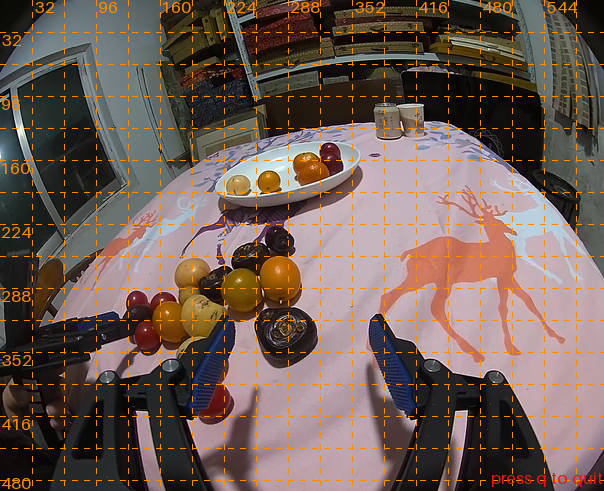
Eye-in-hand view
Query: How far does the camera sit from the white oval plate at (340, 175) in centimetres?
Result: 31.1 cm
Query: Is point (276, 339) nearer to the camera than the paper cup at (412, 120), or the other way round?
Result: point (276, 339)
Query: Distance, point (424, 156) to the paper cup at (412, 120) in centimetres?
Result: 16.6 cm
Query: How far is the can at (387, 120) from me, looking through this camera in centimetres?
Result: 49.0 cm
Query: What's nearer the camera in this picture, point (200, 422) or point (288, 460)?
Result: point (288, 460)
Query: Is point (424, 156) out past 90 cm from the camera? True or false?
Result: false
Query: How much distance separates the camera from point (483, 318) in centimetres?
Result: 14.0 cm
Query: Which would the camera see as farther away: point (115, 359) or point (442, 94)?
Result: point (442, 94)
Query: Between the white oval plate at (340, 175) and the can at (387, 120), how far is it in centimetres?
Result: 31.5 cm
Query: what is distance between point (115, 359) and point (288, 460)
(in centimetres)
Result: 21.4 cm
